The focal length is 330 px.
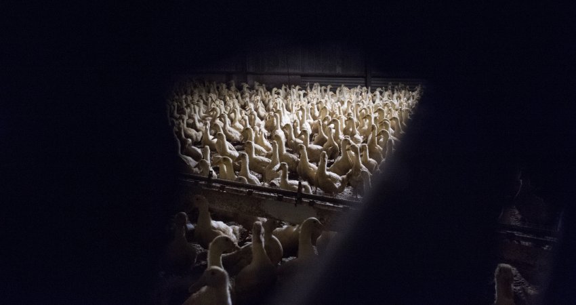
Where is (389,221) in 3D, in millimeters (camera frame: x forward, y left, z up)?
(2412, -745, -511)

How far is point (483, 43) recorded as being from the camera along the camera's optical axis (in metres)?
4.50

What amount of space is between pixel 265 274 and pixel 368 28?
26.5 feet

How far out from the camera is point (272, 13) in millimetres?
6430

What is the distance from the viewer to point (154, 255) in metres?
2.48

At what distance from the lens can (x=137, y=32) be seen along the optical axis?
2.03 meters

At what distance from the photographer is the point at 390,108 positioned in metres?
6.30

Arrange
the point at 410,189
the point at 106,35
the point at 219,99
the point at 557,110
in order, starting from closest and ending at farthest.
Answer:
the point at 106,35 → the point at 410,189 → the point at 557,110 → the point at 219,99

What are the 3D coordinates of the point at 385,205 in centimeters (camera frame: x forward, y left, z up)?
(263, -78, -43)

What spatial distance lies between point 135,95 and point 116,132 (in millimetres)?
264

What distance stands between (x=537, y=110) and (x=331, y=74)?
33.3 ft

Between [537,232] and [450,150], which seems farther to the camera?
[450,150]

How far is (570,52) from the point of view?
104 inches

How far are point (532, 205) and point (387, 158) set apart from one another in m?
1.41

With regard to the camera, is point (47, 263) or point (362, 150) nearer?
point (47, 263)

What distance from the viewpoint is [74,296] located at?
2059 millimetres

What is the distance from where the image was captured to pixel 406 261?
2295 mm

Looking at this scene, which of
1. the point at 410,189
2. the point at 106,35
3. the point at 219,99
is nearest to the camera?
the point at 106,35

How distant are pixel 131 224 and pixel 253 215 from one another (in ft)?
3.05

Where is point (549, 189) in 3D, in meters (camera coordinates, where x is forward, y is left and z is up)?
(3.05, -2.43, -0.34)

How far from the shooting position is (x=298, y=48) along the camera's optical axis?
13.6m

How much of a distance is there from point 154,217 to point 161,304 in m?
0.72
